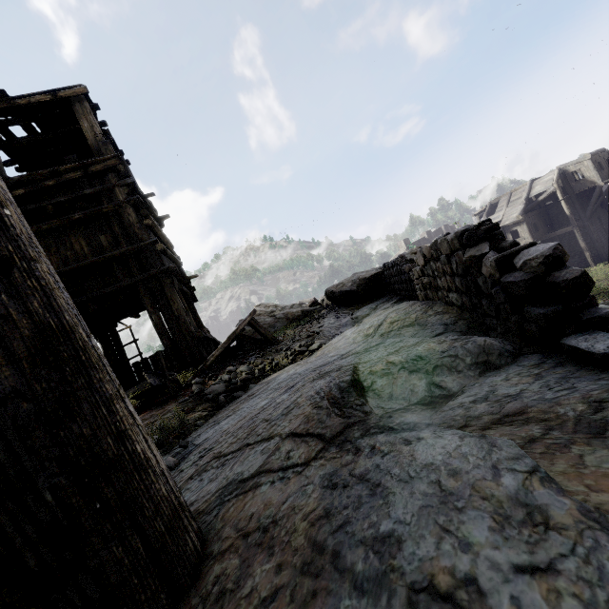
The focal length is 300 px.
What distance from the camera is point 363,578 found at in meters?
0.68

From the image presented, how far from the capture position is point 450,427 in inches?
48.0

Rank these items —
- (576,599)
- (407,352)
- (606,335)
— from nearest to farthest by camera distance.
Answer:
(576,599), (606,335), (407,352)

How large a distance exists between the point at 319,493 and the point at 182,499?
0.49m

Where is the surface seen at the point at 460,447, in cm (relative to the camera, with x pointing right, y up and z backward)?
(52, -48, -102)

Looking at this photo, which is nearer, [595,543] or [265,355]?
[595,543]

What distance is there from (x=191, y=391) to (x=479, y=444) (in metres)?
4.26

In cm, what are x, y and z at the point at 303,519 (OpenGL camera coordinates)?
(0, -67, -95)

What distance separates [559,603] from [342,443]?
0.87m

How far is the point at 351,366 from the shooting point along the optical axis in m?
2.34

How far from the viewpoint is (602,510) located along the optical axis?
0.66m

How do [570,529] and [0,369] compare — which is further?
[0,369]

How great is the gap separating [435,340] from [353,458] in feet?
4.04

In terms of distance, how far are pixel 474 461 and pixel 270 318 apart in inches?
401

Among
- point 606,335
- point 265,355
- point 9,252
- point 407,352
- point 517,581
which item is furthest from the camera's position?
point 265,355

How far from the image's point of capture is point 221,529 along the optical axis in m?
1.09

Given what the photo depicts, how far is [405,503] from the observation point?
843 millimetres

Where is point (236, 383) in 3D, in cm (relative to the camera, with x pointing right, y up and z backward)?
(-94, -108, -420)

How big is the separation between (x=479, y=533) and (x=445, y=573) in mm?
127

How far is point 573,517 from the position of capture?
650 mm

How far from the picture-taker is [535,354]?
1.59m

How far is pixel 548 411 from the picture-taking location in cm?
104

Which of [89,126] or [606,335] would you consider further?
[89,126]
